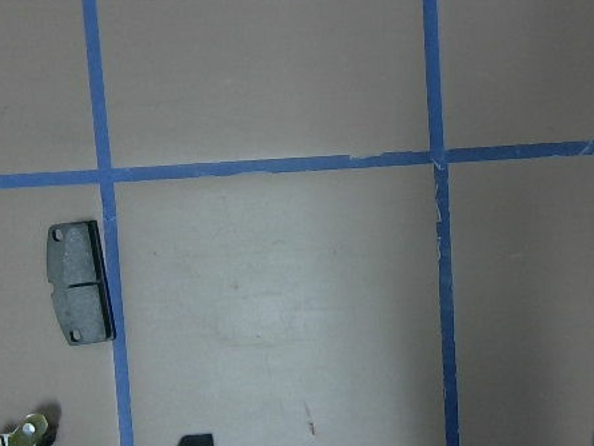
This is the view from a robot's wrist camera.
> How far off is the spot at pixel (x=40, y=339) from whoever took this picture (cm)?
47.8 centimeters
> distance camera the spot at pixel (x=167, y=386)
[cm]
47.1 centimeters
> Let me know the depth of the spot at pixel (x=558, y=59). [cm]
42.0 centimeters
